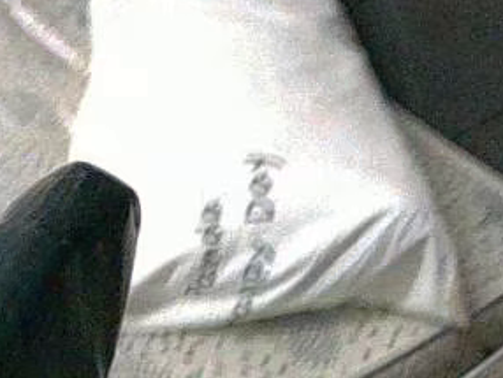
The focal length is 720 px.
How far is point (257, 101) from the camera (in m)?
0.667
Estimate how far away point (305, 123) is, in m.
0.655
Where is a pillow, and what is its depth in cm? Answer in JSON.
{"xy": [271, 171], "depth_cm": 61.7}
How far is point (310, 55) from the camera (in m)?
0.741
